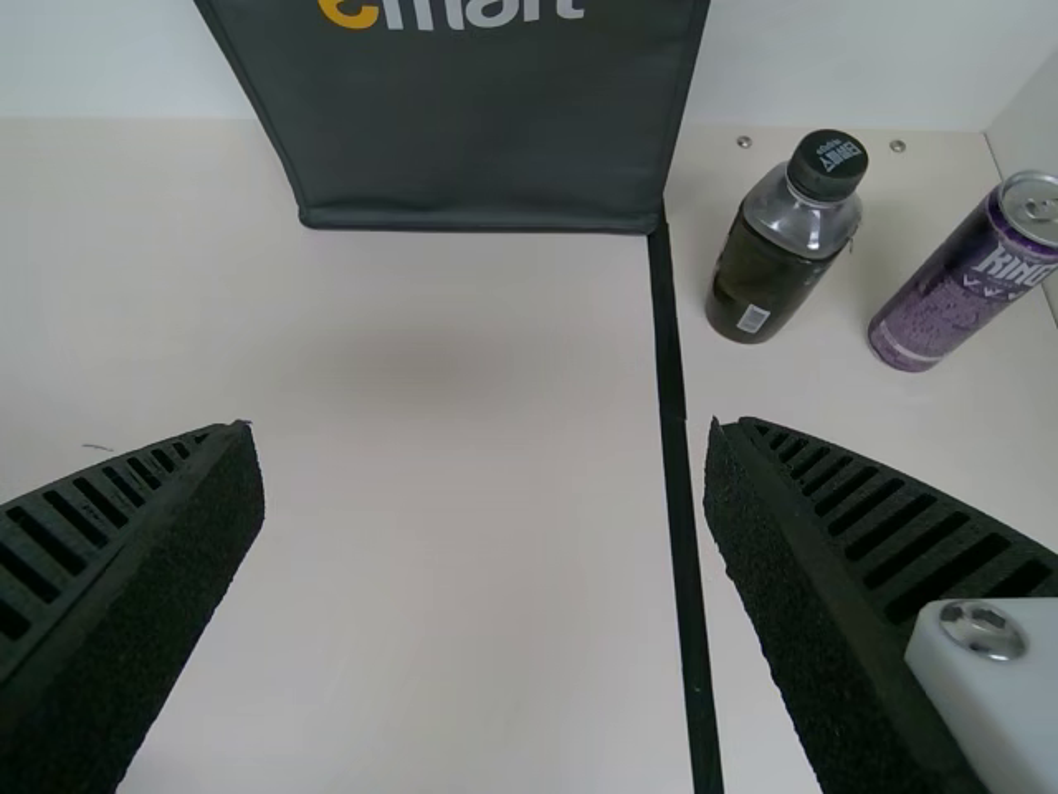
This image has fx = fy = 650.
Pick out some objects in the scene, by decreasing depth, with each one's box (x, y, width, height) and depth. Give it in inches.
dark gray emart bag: [197, 0, 511, 233]; 17.4 in
dark plastic bottle: [706, 131, 162, 213]; 15.4 in
purple beverage can: [868, 172, 190, 200]; 14.5 in

